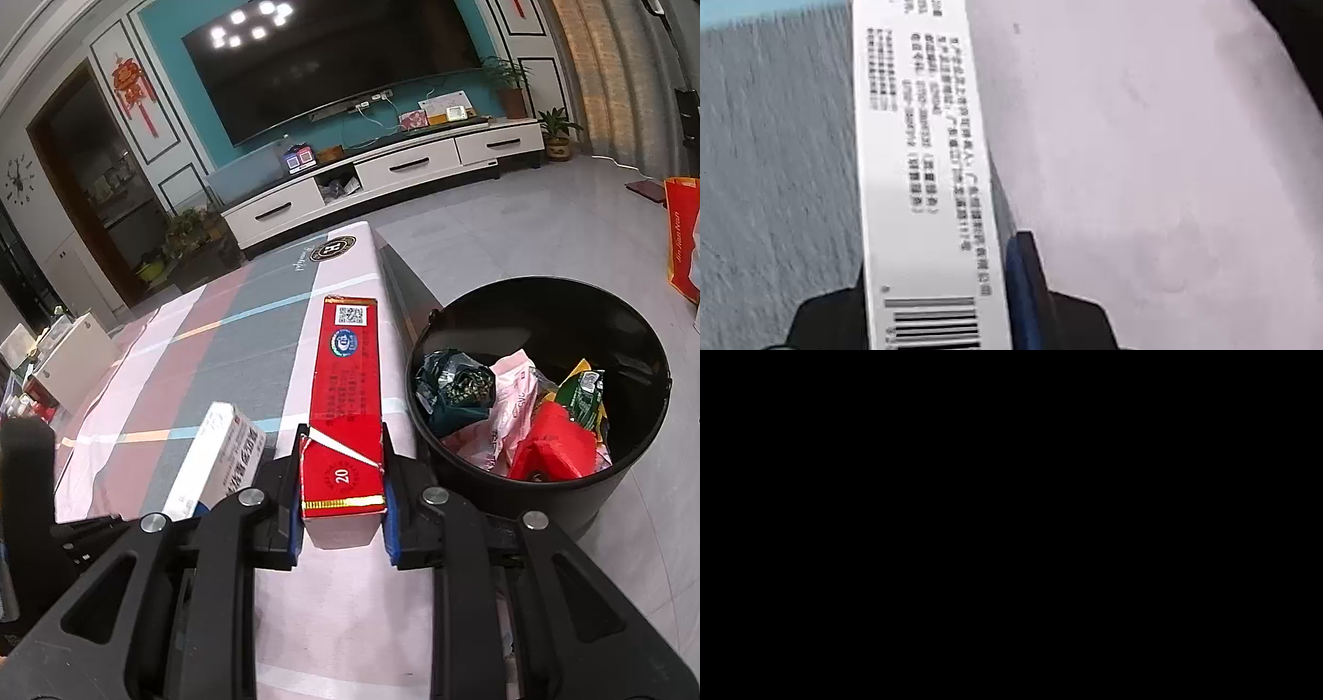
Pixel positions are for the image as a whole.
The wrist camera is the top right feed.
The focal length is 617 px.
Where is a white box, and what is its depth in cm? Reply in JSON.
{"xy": [918, 95], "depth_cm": 10.4}
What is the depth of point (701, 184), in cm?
15.6
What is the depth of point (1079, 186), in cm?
16.2
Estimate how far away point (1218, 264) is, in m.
0.15
